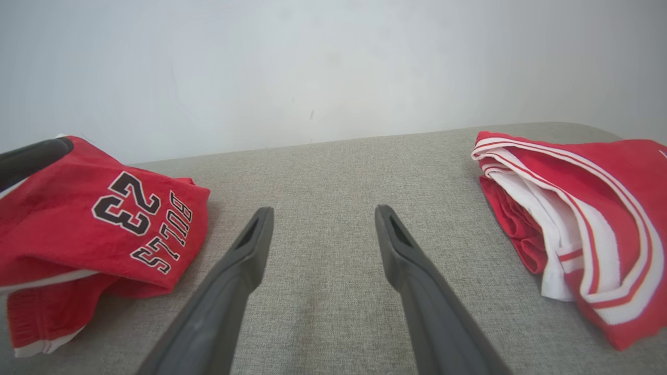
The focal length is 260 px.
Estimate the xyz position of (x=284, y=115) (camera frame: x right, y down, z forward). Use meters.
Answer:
(-0.097, -0.180, 0.498)

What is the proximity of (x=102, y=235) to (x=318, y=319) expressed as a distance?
13.0 centimetres

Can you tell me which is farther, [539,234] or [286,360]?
[539,234]

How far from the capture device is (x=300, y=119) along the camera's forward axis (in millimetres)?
499

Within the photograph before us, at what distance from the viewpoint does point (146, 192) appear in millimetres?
167

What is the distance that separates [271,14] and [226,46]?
9.7 cm

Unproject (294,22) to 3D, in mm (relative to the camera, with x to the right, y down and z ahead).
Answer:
(-64, -302, 409)

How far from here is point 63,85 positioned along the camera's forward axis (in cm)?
50.9

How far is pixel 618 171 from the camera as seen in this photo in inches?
6.54

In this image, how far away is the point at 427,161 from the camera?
27.2cm

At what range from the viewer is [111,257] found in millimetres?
138

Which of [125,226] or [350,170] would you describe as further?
[350,170]

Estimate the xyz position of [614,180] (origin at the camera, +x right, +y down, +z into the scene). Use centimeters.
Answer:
(18.7, -1.8, 16.1)

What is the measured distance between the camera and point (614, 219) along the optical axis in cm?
14.1

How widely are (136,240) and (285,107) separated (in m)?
0.40

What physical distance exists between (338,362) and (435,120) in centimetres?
45.3

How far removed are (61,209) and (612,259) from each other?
0.29 meters

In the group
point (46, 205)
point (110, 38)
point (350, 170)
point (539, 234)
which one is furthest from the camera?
point (110, 38)

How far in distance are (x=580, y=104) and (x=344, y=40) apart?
1.366 feet

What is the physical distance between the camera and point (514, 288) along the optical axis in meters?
0.15

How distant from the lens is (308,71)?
44.8cm

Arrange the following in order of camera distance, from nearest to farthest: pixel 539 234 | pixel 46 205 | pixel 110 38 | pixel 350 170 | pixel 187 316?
1. pixel 187 316
2. pixel 46 205
3. pixel 539 234
4. pixel 350 170
5. pixel 110 38

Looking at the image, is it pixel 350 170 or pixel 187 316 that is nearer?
pixel 187 316
